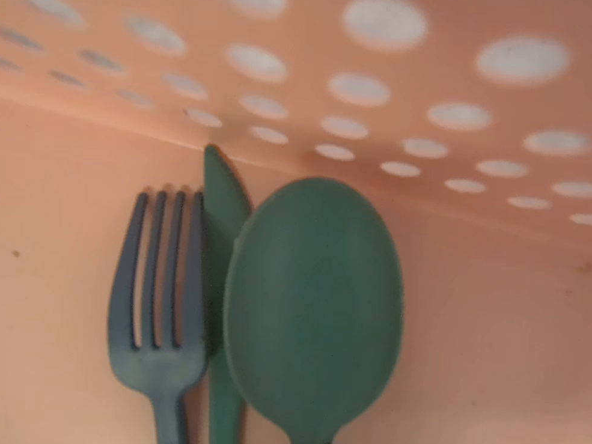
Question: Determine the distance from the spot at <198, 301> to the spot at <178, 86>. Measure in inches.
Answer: 1.8

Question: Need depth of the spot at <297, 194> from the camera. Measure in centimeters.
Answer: 9.1

